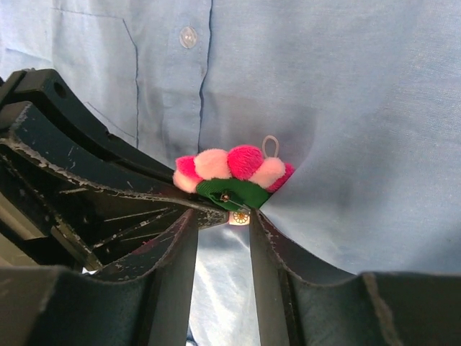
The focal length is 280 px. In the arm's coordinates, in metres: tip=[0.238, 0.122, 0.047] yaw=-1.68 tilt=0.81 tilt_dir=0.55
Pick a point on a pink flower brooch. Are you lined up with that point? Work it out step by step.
Pink flower brooch: pixel (239, 179)
Going straight down, the gripper lands at: (250, 197)
Gap right in the picture ≈ 0.006 m (as if seen from straight overhead; perspective puts the point's pixel left of the landing spot)
Gap up in the picture ≈ 0.018 m
Picture right, in the arm's axes = (cos(yaw), sin(yaw)) = (cos(-1.68), sin(-1.68)) = (-0.109, -0.994)
Picture up, in the arm's axes = (-sin(yaw), cos(yaw)) = (0.994, -0.109)
Move = gap right · picture right + gap up · picture up = 0.006 · (-0.109, -0.994) + 0.018 · (0.994, -0.109) = (0.017, -0.008) m
New position = tip + move = (0.238, 0.122) + (0.017, -0.008) = (0.255, 0.114) m
Length of the move = √(0.017² + (-0.008)²) = 0.019 m
Lined up (within 0.02 m)? 0.019 < 0.02, so yes
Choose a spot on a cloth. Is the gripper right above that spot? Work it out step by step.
Cloth: pixel (353, 81)
Going straight down, the gripper lands at: (250, 197)
Gap right in the picture ≈ 0.052 m
Gap up in the picture ≈ 0.067 m
Picture right, in the arm's axes = (cos(yaw), sin(yaw)) = (cos(-1.68), sin(-1.68)) = (-0.109, -0.994)
Picture up, in the arm's axes = (-sin(yaw), cos(yaw)) = (0.994, -0.109)
Move = gap right · picture right + gap up · picture up = 0.052 · (-0.109, -0.994) + 0.067 · (0.994, -0.109) = (0.061, -0.059) m
New position = tip + move = (0.238, 0.122) + (0.061, -0.059) = (0.299, 0.063) m
Length of the move = √(0.061² + (-0.059)²) = 0.085 m
Lined up (within 0.02 m)? 0.085 ≥ 0.02, so no
